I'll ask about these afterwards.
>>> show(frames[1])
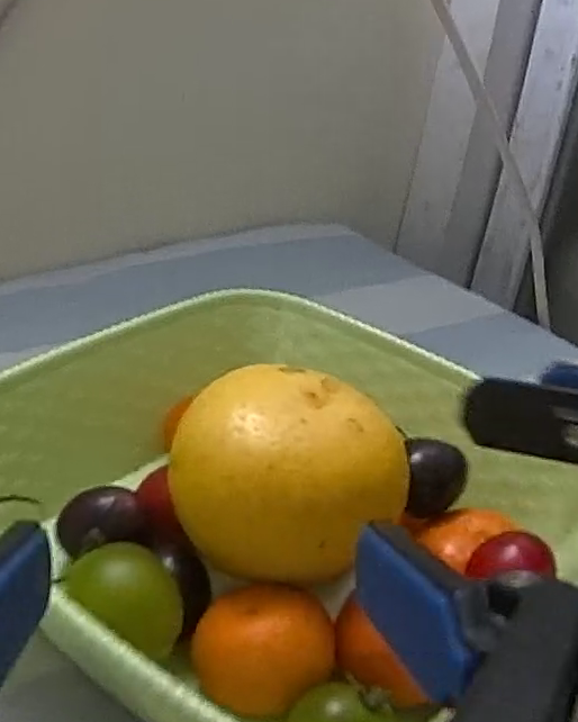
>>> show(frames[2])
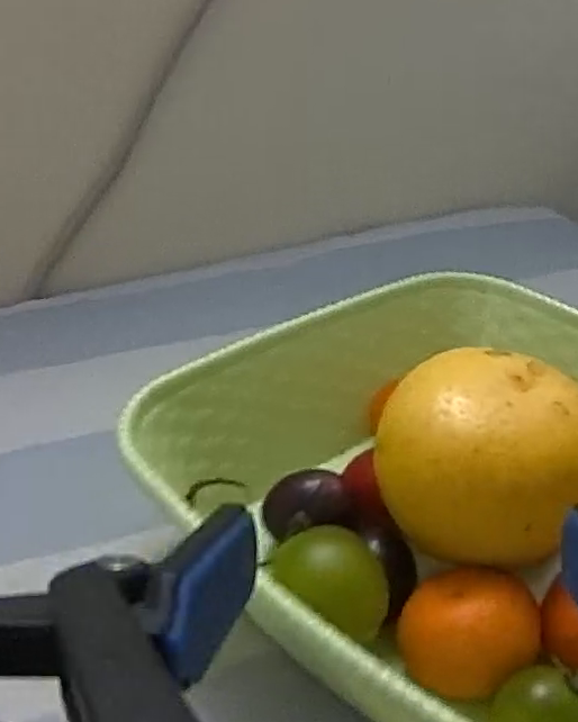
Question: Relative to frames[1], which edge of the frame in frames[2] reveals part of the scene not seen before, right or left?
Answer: Left.

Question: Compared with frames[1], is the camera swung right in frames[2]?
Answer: No.

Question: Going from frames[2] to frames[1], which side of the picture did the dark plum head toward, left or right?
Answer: Left.

